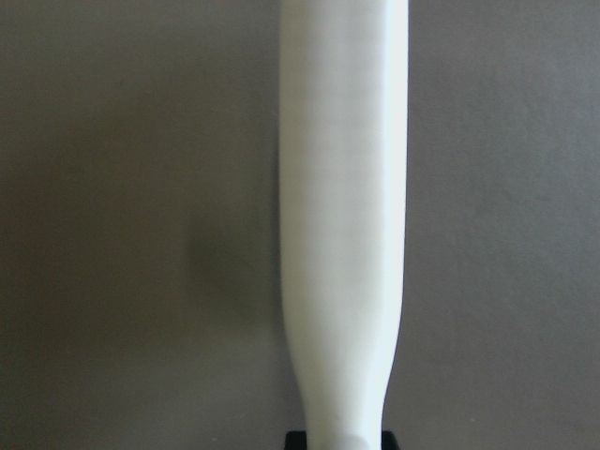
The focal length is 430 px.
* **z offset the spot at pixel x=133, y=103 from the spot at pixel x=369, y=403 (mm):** 108
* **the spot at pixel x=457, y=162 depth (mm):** 206
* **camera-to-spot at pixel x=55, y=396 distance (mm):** 222
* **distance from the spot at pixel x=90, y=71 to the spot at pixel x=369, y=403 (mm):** 201
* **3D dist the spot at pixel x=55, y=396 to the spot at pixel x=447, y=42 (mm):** 262
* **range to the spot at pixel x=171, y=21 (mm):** 209
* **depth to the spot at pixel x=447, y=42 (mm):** 204
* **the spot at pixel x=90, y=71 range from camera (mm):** 214
